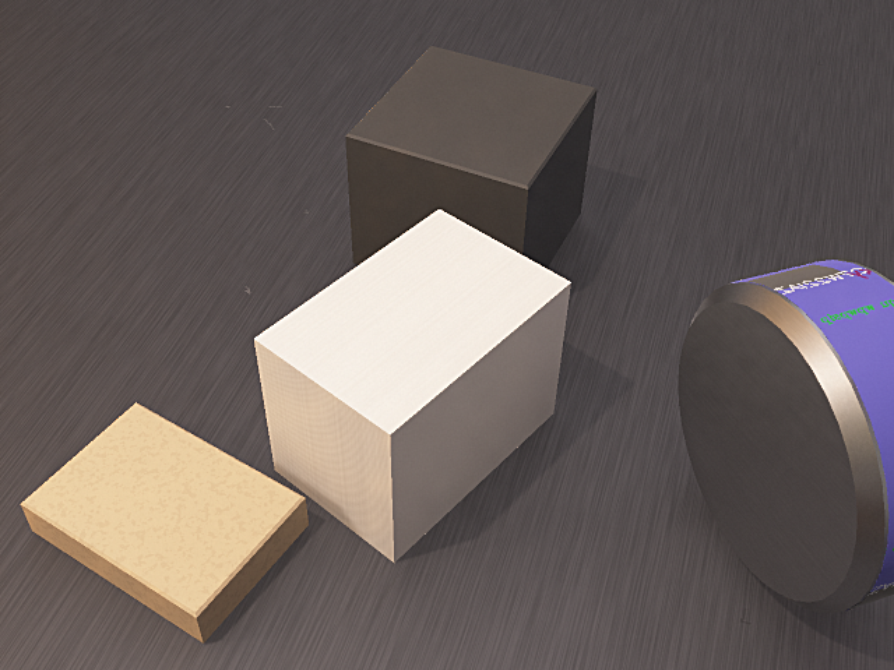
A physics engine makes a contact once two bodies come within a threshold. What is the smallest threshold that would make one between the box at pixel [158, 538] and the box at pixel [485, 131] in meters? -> 0.097 m
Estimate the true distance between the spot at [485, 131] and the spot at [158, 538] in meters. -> 0.161 m
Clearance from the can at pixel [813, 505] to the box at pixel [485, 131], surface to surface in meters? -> 0.065 m
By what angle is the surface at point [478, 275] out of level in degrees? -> 0 degrees
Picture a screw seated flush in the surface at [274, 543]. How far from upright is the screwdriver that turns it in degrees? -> 89 degrees
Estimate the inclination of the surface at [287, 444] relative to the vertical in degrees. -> 0 degrees
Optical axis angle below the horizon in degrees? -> 45 degrees
